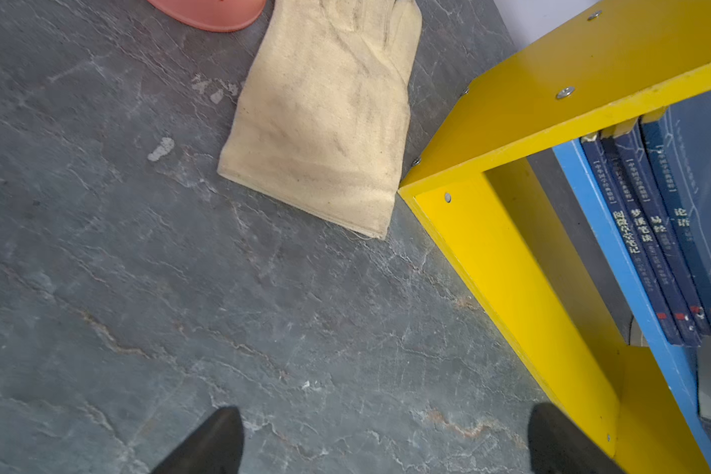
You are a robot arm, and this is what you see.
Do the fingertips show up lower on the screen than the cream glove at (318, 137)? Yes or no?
yes
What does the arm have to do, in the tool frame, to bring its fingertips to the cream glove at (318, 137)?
left: 4.2 centimeters, then up: 3.5 centimeters, then forward: 19.6 centimeters
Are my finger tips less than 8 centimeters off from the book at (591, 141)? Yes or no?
no
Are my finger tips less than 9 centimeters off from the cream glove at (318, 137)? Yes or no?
no
